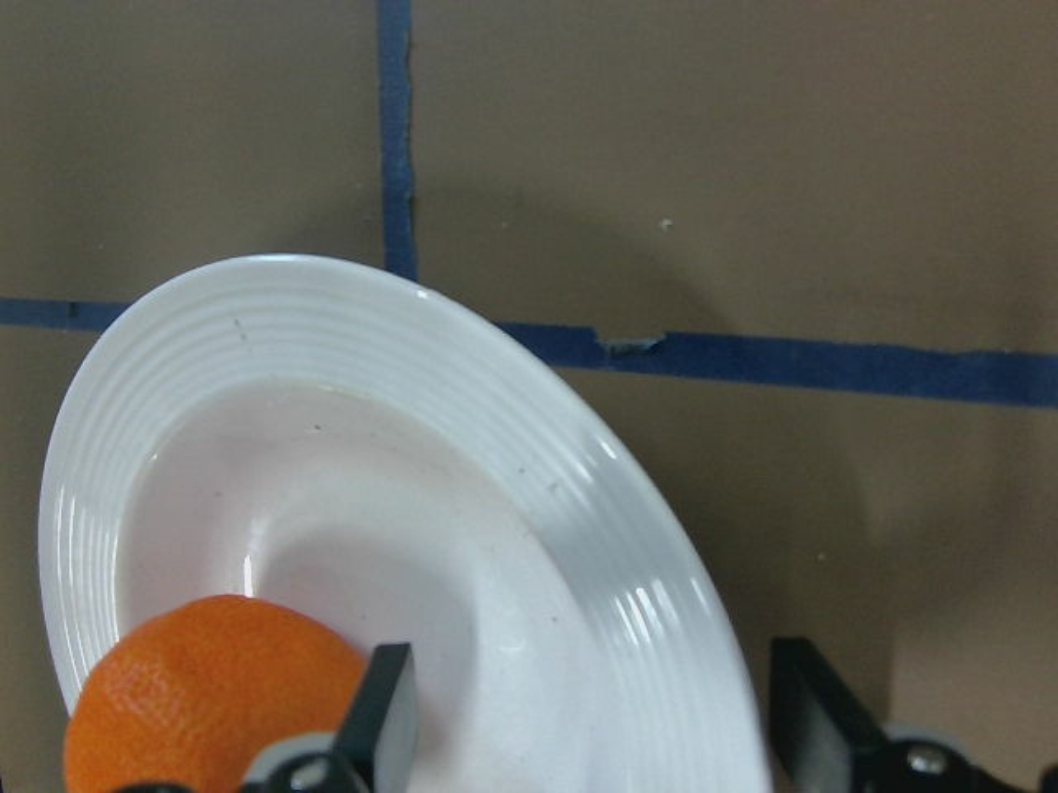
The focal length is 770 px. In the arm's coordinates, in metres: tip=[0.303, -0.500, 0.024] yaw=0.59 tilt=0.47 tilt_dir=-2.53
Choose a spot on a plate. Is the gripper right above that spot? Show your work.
Plate: at (303, 433)
Where the gripper would land: (589, 672)
Error right in the image: about -0.084 m
Error up in the image: about 0.045 m
Image right, in the arm's axes = (cos(yaw), sin(yaw)) = (cos(0.59), sin(0.59)) = (0.831, 0.556)
Image up, in the arm's axes = (-sin(yaw), cos(yaw)) = (-0.556, 0.831)
Move = error right * image right + error up * image up = -0.084 * (0.831, 0.556) + 0.045 * (-0.556, 0.831) = (-0.095, -0.009) m
New position = tip + move = (0.303, -0.500) + (-0.095, -0.009) = (0.208, -0.509) m
Distance to move = sqrt((-0.095)^2 + (-0.009)^2) = 0.095 m
Lined up (within 0.02 m)? 0.095 >= 0.02, so no
